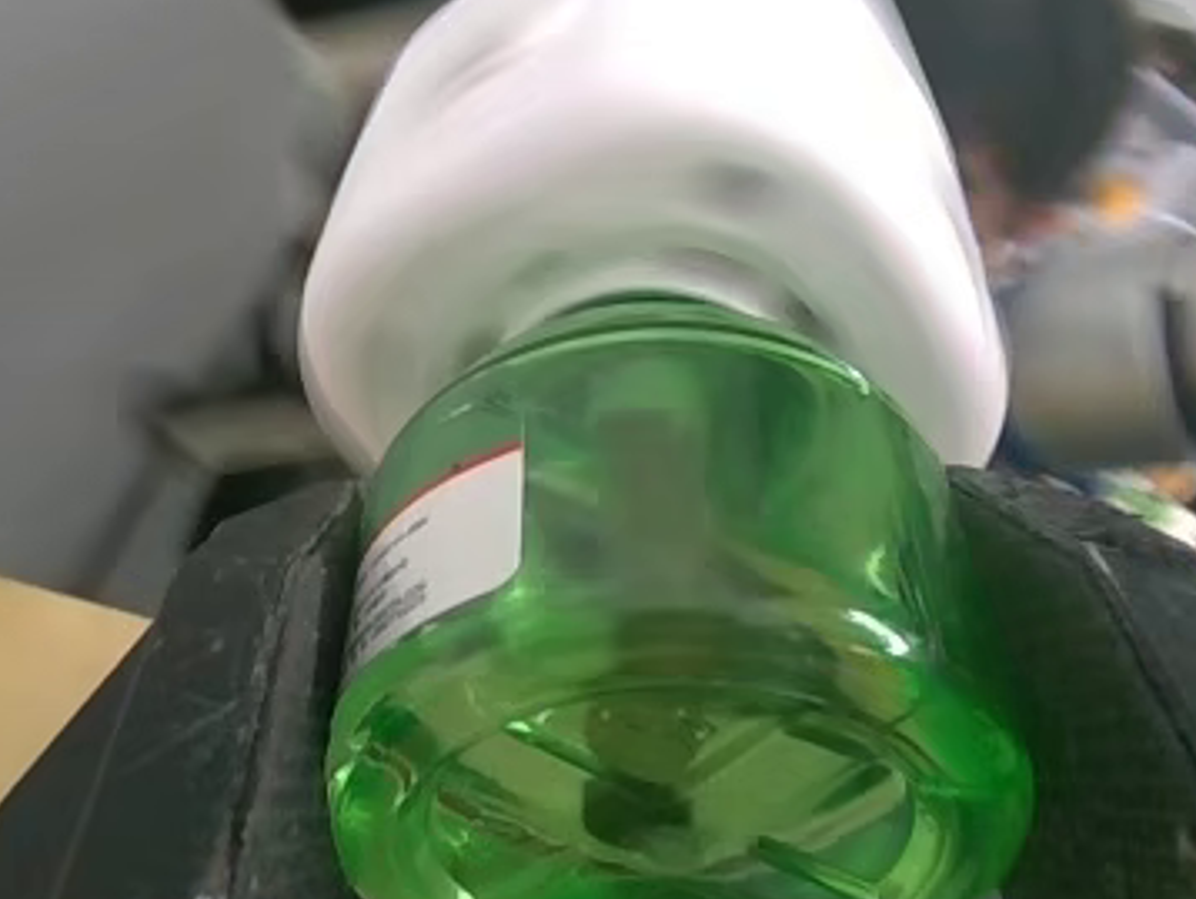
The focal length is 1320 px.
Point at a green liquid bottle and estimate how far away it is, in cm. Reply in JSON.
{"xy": [643, 606], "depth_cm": 7.0}
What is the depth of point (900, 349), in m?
0.10
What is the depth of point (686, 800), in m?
0.08
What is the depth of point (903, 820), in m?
0.08
